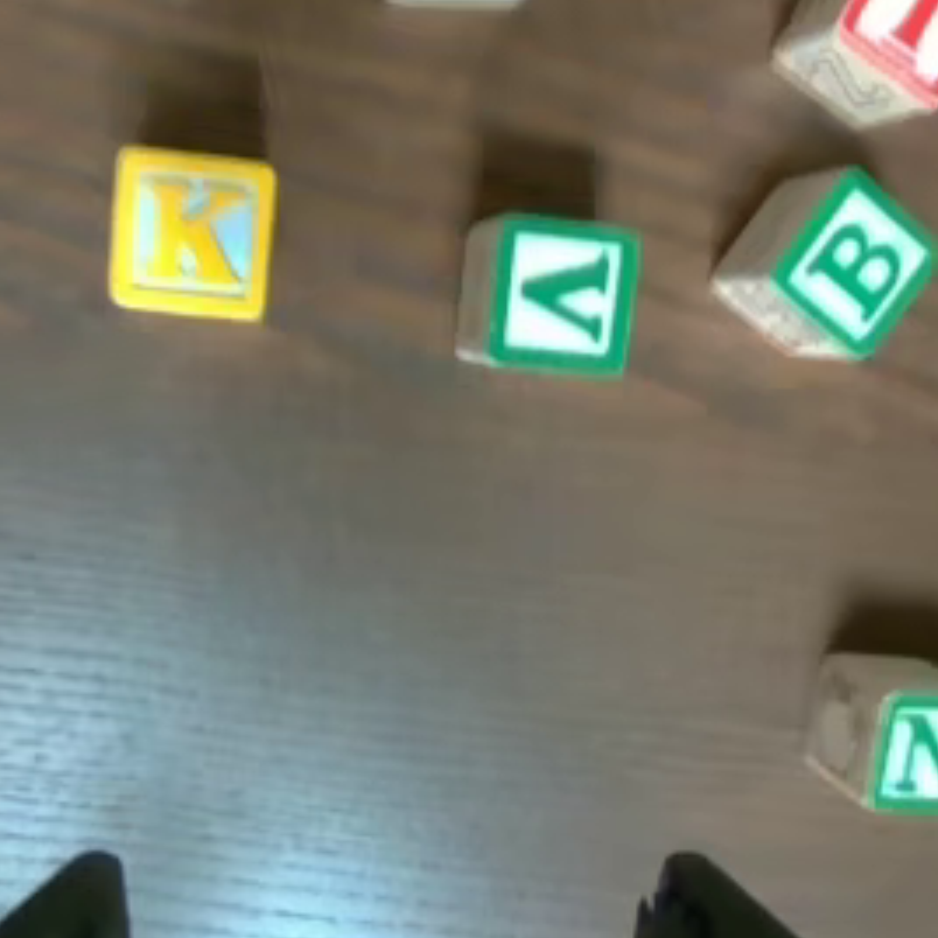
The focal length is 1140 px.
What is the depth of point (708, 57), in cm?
26.0
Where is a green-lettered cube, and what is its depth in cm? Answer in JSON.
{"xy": [547, 306], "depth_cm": 23.5}
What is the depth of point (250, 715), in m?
0.27
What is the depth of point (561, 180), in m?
0.26
